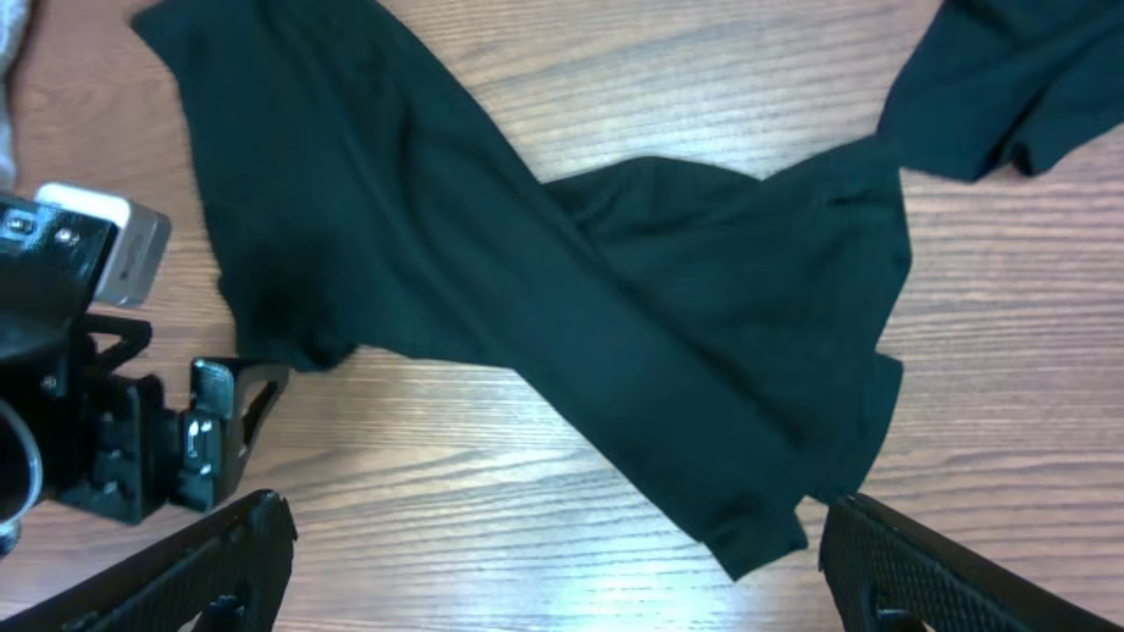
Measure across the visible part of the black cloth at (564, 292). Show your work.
Actual size ≈ 50.6 cm
Edge pixels: (201, 194), (897, 383)
Apparent size = √((897 − 201)² + (383 − 194)²) = 721 px
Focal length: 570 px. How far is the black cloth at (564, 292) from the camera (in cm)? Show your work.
Depth = focal length × actual size / apparent size = 570 × 50.6 / 721 = 40.0 cm
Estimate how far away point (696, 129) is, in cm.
37.8
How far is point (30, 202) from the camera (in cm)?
21.5
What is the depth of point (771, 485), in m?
0.362
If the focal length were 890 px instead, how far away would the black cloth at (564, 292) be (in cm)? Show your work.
Depth = focal length × actual size / apparent size = 890 × 50.6 / 721 = 62.5 cm
